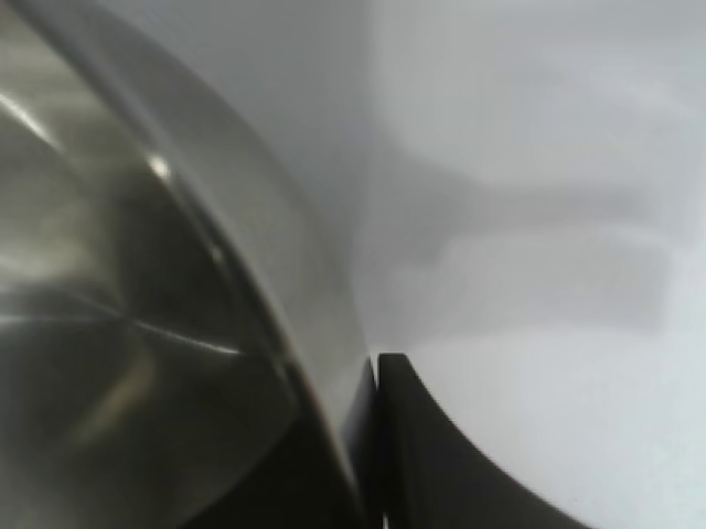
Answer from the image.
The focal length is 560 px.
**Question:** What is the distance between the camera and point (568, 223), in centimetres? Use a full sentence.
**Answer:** Point (568, 223) sits 14.3 cm from the camera.

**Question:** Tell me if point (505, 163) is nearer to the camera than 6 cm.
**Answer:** No

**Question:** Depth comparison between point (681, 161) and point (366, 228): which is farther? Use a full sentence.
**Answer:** Of point (681, 161) and point (366, 228), the more remote from the camera is point (366, 228).

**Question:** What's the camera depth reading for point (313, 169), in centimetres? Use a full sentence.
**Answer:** The distance from the camera to point (313, 169) comes out to 15.8 cm.

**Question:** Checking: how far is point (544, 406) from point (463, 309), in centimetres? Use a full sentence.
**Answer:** The 3D distance between point (544, 406) and point (463, 309) comes to 3.3 cm.

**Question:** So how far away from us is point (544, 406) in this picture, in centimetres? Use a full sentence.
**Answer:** In this image, the depth of point (544, 406) is roughly 15.3 cm.

